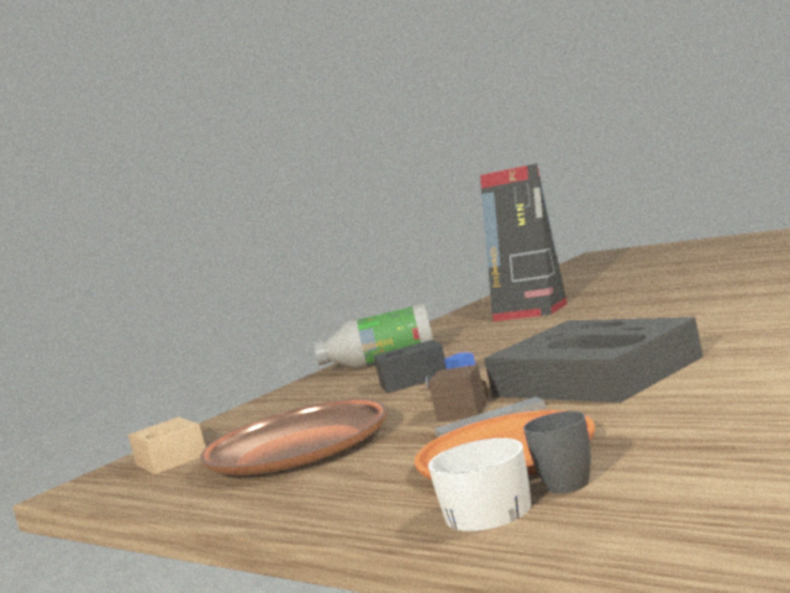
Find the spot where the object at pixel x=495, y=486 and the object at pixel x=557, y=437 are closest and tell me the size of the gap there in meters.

0.007 meters

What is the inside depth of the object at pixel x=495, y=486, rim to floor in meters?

0.040 meters

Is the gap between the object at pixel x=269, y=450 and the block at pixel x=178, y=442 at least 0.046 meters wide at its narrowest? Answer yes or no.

no

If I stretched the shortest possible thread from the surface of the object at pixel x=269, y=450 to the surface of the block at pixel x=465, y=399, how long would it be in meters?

0.047 meters

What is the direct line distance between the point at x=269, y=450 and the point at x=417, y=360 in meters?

0.213 meters

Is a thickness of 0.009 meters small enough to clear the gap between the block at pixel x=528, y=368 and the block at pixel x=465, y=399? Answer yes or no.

yes

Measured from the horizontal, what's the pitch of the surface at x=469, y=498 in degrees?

86°

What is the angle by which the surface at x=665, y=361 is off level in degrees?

90°

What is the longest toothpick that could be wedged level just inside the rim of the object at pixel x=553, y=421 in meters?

0.043 meters

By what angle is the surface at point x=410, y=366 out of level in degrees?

90°

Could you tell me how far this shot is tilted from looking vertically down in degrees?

82°

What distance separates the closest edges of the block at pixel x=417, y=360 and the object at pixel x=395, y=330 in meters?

0.086 meters

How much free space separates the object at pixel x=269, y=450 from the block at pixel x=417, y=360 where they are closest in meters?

0.076 meters

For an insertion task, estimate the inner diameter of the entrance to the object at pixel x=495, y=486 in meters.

0.063 meters

